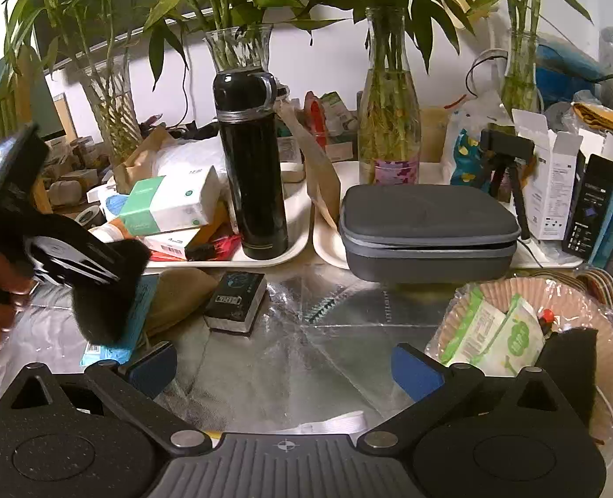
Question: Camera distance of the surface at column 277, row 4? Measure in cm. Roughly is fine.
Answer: About 33 cm.

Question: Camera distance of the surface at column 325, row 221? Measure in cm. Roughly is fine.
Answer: About 46 cm.

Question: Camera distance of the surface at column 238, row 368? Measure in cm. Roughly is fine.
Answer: About 31 cm.

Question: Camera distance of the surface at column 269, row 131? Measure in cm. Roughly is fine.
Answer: About 34 cm.

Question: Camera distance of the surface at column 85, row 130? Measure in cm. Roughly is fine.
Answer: About 102 cm.

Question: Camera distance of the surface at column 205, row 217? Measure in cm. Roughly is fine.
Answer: About 42 cm.

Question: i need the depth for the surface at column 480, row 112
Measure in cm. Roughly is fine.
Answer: Around 47 cm.

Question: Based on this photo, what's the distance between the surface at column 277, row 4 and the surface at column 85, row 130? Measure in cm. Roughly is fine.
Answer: Roughly 109 cm.

